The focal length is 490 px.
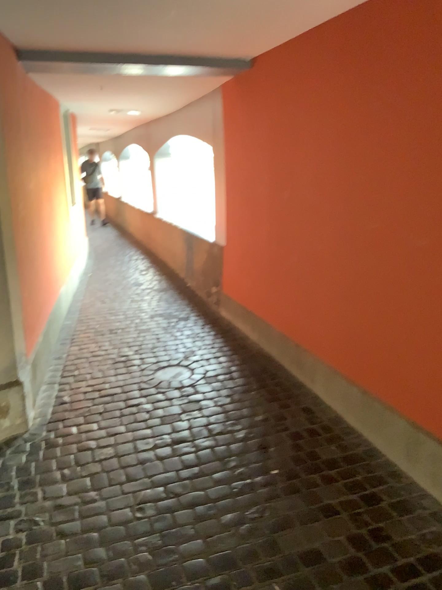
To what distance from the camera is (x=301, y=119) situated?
9.52 feet

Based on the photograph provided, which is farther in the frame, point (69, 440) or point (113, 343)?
point (113, 343)

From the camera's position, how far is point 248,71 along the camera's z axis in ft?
11.6

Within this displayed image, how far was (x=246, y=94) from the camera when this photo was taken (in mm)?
3660

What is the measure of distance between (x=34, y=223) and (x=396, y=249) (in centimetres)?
217

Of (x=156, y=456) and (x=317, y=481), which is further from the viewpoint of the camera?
(x=156, y=456)

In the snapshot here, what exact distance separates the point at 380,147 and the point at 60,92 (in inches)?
125

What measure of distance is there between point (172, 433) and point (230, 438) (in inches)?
12.1

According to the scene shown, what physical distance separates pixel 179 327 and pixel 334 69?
7.78ft

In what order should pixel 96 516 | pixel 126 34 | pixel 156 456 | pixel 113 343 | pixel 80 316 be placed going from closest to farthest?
1. pixel 96 516
2. pixel 156 456
3. pixel 126 34
4. pixel 113 343
5. pixel 80 316

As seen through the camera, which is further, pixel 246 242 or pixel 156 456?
pixel 246 242

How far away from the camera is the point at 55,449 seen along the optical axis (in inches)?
97.8

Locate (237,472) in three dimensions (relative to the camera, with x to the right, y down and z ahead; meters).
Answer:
(0.07, 0.83, 2.30)

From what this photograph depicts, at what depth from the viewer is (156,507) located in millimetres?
2086

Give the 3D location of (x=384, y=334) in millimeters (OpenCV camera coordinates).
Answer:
(782, 197, 2379)

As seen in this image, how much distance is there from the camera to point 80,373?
10.9ft

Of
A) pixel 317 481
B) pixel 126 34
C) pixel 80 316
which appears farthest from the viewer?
pixel 80 316

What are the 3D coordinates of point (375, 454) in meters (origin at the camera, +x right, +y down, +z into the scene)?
(0.75, 0.79, 2.43)

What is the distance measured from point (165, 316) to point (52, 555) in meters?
2.76

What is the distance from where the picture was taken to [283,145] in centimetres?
315

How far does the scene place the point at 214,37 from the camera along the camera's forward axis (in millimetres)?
2809

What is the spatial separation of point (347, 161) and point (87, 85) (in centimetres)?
252

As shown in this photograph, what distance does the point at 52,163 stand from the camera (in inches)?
171
